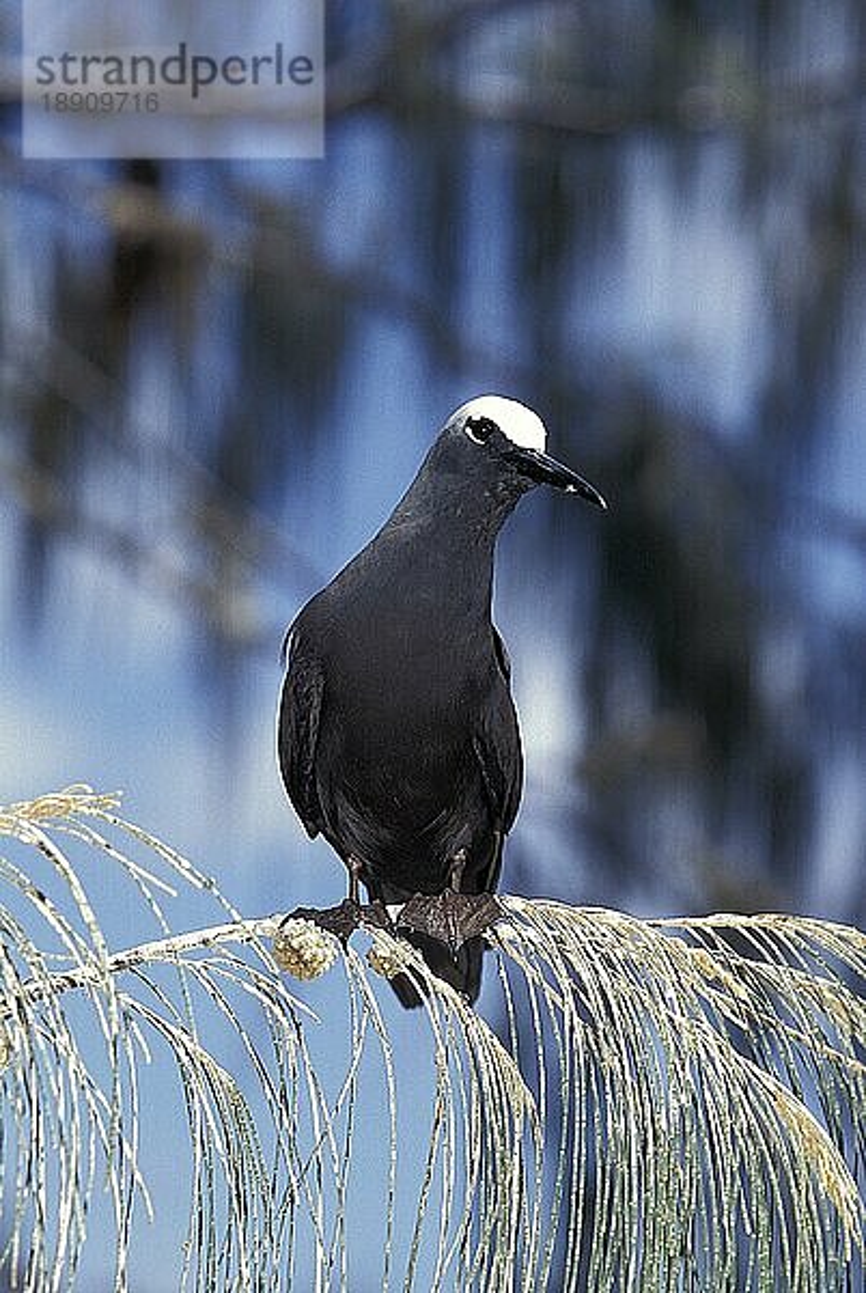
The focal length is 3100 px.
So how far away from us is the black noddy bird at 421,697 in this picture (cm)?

~128.4 cm.

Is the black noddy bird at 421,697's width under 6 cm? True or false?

False.

